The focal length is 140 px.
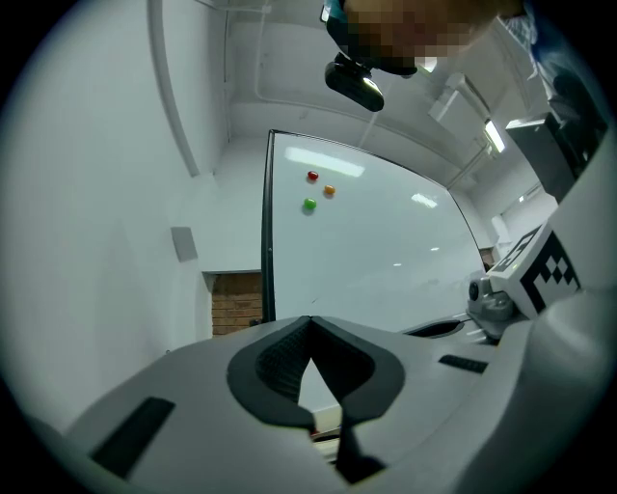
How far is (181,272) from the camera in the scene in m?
0.739

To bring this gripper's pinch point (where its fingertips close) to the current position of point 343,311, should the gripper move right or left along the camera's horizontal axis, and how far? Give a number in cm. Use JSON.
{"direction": "right", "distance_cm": 5.2}

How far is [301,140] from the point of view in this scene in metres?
0.435

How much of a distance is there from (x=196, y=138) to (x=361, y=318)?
1403 millimetres

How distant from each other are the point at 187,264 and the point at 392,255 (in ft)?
3.540

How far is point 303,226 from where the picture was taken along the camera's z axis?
0.289m

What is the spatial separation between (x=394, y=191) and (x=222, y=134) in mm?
1738

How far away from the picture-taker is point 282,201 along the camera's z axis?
302 millimetres

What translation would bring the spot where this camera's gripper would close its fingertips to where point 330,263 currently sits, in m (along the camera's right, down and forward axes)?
(0.031, -0.022, 0.160)

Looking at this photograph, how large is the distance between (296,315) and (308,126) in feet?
6.731

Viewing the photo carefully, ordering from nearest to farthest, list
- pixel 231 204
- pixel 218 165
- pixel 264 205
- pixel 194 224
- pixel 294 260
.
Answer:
pixel 294 260, pixel 264 205, pixel 194 224, pixel 231 204, pixel 218 165

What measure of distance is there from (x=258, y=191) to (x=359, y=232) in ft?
3.675

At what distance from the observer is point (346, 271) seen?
0.893ft

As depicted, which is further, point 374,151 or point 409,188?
point 374,151

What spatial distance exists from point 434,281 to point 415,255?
0.098m

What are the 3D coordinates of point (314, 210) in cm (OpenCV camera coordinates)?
(1.2, -8.0, 31.4)

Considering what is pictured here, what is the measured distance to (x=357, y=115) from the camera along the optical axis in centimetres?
138.5

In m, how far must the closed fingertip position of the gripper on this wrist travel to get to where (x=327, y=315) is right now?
0.134

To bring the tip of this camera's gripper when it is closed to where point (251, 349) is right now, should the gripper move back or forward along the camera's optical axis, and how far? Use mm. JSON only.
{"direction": "back", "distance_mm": 56}

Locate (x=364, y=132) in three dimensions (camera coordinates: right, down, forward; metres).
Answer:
(0.738, -1.524, 1.569)

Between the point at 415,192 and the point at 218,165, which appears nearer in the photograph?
the point at 415,192

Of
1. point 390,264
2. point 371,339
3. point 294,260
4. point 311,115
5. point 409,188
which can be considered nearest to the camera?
point 371,339

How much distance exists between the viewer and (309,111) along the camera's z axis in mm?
1320

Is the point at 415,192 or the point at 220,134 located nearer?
the point at 415,192

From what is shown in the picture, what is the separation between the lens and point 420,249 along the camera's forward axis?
14.39 inches

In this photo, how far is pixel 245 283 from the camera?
100.2 cm

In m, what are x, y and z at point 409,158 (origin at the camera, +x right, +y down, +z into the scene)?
(1.712, -1.520, 1.978)
